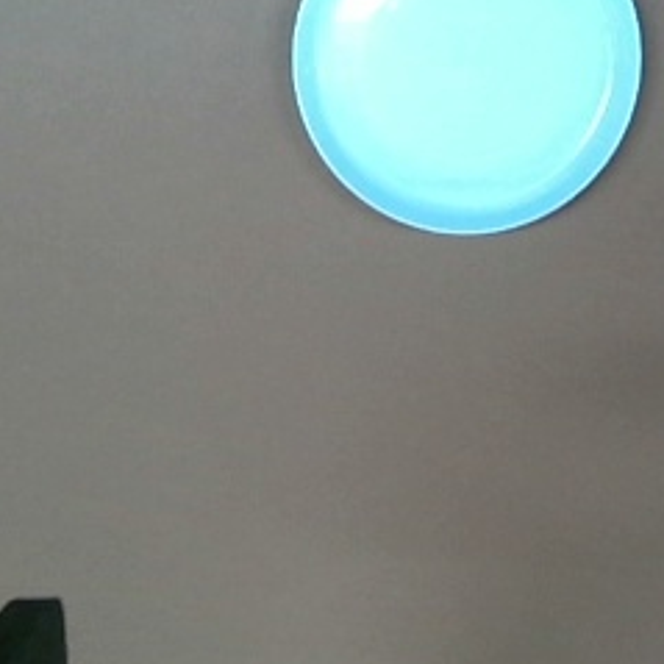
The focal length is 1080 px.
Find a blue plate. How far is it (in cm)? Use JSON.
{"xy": [470, 23], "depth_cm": 58.0}
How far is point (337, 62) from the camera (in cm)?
58.7
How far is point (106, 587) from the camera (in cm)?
65.7
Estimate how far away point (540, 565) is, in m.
0.639
